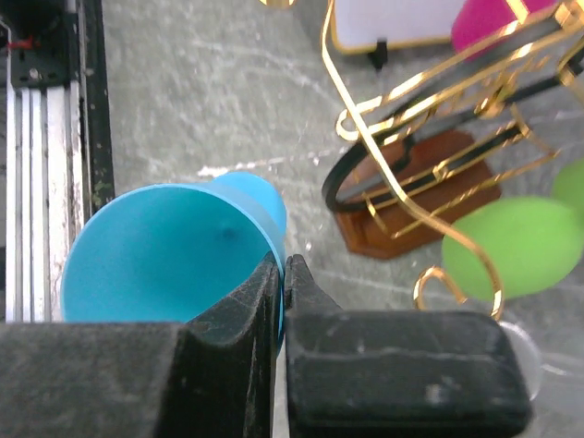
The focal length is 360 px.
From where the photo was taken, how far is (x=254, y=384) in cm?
6.3

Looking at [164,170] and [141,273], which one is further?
[164,170]

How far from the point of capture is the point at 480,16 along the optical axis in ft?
1.153

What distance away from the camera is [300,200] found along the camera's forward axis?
0.456 metres

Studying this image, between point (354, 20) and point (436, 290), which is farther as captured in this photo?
point (354, 20)

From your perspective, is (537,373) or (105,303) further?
(537,373)

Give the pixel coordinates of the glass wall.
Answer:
(182, 258)

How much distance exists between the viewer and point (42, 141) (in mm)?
462

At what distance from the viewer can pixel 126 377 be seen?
0.032 m

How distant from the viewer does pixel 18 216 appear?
43.8 cm

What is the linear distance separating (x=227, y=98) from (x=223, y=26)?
0.385 ft

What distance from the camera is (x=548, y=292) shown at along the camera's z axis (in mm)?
439

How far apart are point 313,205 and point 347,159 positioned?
211 millimetres

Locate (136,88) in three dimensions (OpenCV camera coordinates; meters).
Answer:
(-0.209, -0.175, 0.488)

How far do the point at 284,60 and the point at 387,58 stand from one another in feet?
0.464

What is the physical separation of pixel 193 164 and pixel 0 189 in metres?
0.238

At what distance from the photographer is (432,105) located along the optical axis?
19.7 centimetres

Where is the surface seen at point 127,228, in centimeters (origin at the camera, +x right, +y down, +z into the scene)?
(-6.9, 0.4, 15.4)
